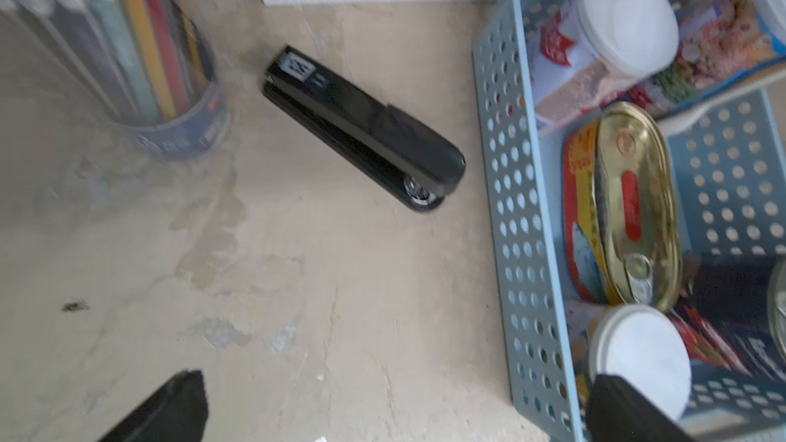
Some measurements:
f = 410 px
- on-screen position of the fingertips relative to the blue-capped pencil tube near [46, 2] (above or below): below
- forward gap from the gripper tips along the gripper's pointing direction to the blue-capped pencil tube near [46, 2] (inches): 2.1
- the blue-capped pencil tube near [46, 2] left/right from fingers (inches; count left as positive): +3.8
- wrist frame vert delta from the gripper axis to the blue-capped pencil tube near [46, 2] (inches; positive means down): -3.0
